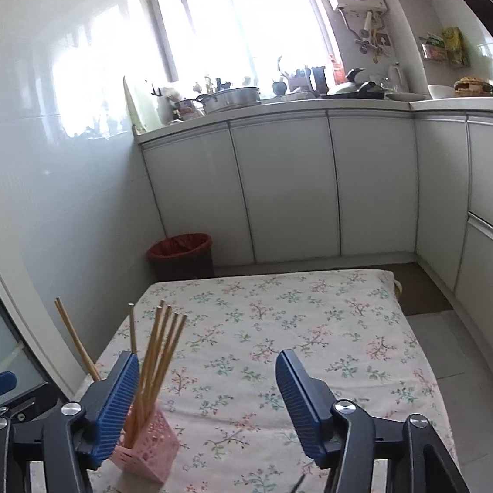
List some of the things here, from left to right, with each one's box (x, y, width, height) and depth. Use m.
- wooden chopstick: [54, 297, 47, 84]; 0.276 m
- pink plastic basket: [110, 403, 70, 80]; 0.258 m
- wooden chopstick: [137, 306, 29, 121]; 0.260 m
- brown trash can: [147, 233, 67, 48]; 0.957 m
- silver cooking pot: [195, 87, 66, 27]; 0.903 m
- brown floor mat: [367, 262, 85, 54]; 0.862 m

